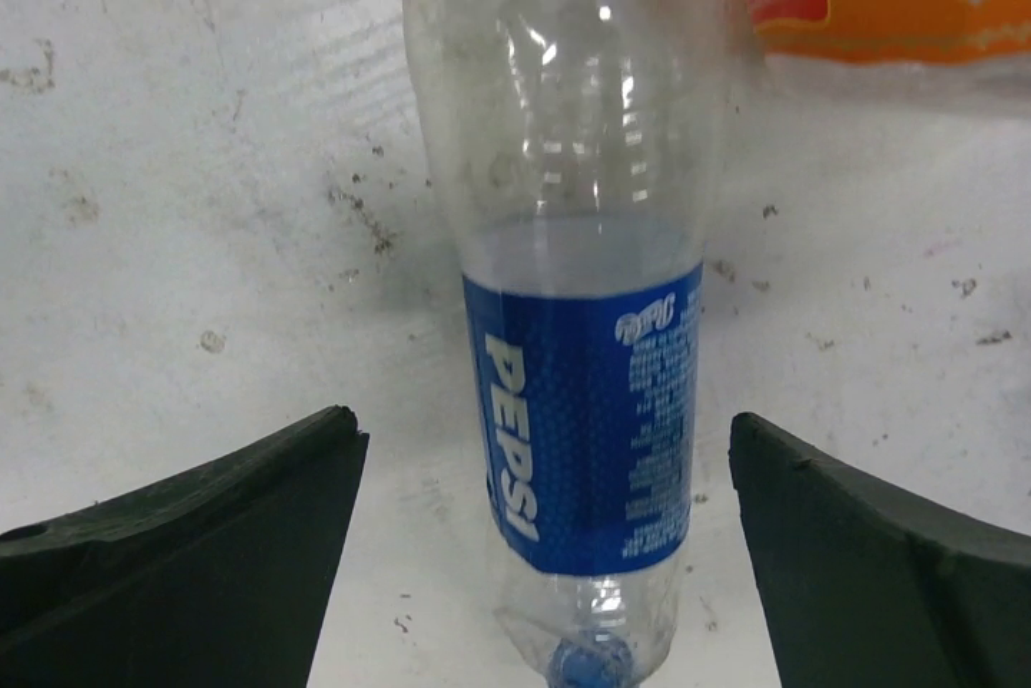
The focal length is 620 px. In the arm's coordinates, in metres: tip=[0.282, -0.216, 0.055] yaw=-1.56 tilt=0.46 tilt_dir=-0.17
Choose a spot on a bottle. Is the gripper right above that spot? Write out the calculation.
Bottle: at (573, 86)
Where the gripper would land: (542, 422)
Offset right in the picture ≈ 0.011 m
Offset up in the picture ≈ 0.073 m
Picture right, in the arm's axes = (cos(yaw), sin(yaw)) = (cos(-1.56), sin(-1.56)) = (0.011, -1.000)
Picture up, in the arm's axes = (-sin(yaw), cos(yaw)) = (1.000, 0.011)
Move = offset right * picture right + offset up * picture up = 0.011 * (0.011, -1.000) + 0.073 * (1.000, 0.011) = (0.073, -0.010) m
Target = tip + move = (0.282, -0.216) + (0.073, -0.010) = (0.355, -0.226) m
Length of the move = sqrt(0.073^2 + (-0.010)^2) = 0.074 m
Lined up (within 0.02 m)? 0.074 >= 0.02, so no
